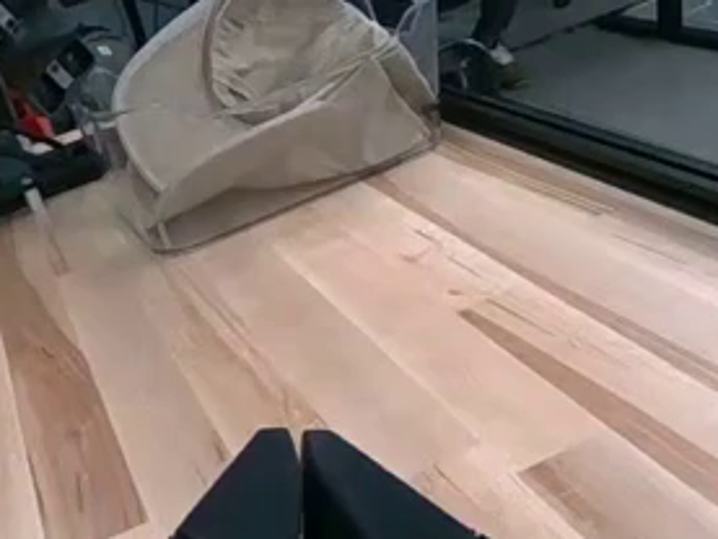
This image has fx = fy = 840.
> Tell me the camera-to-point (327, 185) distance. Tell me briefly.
About 606 mm from the camera.
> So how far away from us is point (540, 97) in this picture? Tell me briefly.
I'd estimate 3362 mm.
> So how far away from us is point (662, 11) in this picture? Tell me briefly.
That's 3743 mm.
